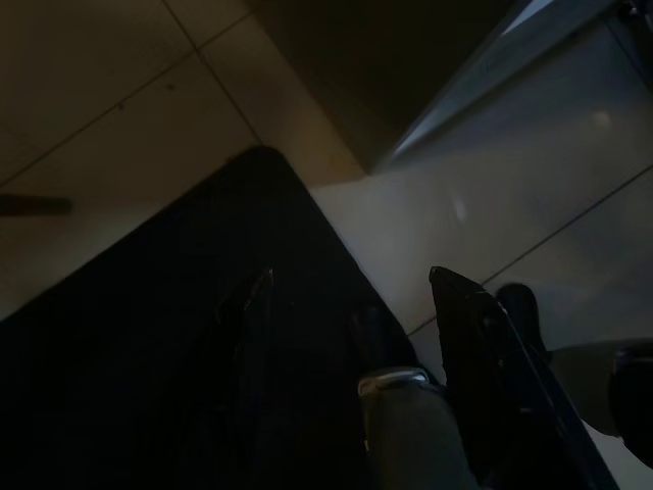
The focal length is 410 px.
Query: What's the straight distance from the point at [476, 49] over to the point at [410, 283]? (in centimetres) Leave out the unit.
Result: 45.9
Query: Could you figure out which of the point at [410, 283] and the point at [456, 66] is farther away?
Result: point at [410, 283]
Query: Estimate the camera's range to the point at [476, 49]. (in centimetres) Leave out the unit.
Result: 23.5
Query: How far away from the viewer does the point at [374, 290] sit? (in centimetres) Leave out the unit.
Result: 65.6
